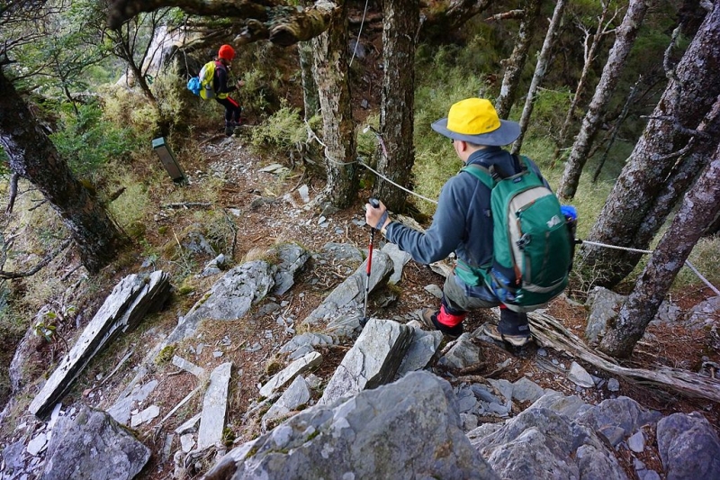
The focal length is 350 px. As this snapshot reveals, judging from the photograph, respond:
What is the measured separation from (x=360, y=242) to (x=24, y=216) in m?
8.73

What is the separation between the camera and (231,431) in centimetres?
317

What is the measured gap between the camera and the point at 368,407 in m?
1.95

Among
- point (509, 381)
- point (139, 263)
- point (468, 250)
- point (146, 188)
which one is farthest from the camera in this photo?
point (146, 188)

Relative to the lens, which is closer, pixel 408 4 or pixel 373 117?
pixel 408 4

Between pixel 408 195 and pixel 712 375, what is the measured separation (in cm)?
493

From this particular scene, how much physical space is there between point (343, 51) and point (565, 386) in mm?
5351

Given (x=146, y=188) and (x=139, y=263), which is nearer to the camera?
(x=139, y=263)

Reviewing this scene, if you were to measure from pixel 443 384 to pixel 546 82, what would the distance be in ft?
53.1

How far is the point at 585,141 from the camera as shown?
776 centimetres

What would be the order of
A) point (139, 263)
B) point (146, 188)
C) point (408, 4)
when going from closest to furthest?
point (408, 4) → point (139, 263) → point (146, 188)

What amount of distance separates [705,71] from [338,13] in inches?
173

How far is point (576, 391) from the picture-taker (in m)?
3.78

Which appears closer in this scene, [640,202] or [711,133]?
[711,133]

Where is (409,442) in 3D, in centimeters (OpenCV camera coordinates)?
(27, 109, 189)

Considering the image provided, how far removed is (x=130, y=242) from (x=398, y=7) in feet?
20.5

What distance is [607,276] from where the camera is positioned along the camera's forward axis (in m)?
5.50

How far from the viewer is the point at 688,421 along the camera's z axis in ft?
9.11

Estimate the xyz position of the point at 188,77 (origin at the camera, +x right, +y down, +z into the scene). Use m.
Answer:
(-5.14, -4.85, 10.52)

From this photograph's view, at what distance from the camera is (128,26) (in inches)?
331

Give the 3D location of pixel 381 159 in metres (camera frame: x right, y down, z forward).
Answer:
(0.36, -1.38, 6.03)

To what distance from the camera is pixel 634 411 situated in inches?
120

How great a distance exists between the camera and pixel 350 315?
14.6 ft
